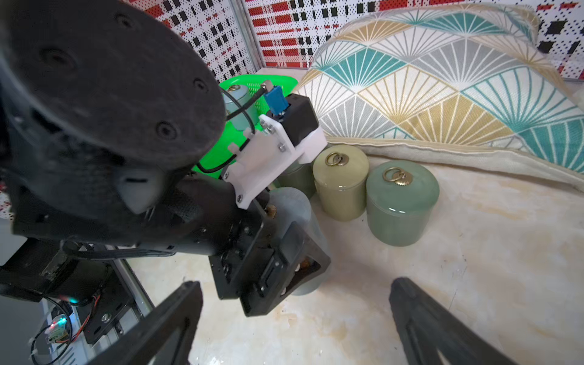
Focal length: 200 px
Question: Give the along-axis distance from the fingertip plane to the grey-green cylindrical tea canister at 402,185.
a: 7.1 cm
b: 15.1 cm
Answer: b

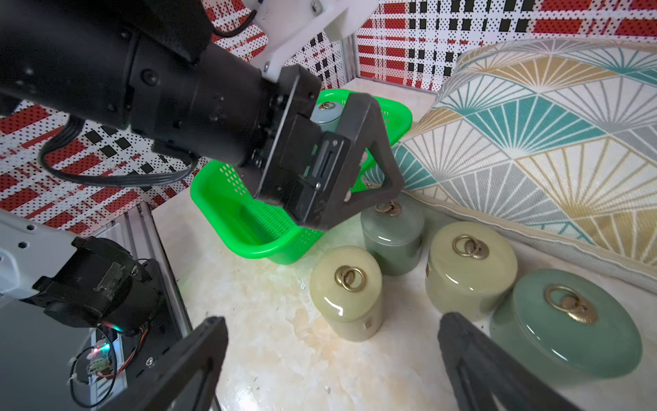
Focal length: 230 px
Question: Give the along-axis distance from the fingertip plane to the basket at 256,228.
a: 56.9 cm
b: 16.6 cm
c: 30.7 cm
d: 105.3 cm
Answer: c

